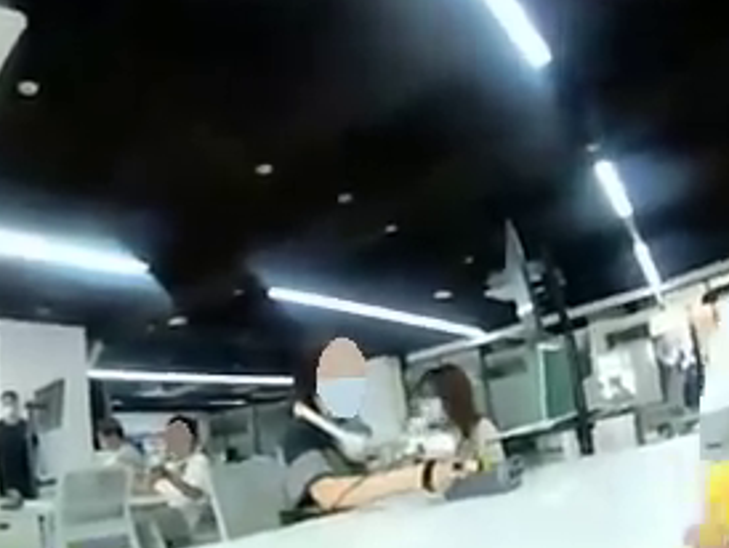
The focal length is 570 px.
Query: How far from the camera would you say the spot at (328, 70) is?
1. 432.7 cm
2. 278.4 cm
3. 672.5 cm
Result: 2
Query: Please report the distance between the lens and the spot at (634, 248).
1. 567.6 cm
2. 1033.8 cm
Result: 1
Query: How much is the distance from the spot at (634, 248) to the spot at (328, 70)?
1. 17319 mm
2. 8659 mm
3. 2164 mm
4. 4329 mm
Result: 4
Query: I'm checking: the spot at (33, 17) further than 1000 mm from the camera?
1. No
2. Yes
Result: 2
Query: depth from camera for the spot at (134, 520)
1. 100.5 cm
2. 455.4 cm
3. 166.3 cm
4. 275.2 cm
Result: 4
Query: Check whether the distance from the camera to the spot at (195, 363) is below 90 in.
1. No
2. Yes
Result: 1
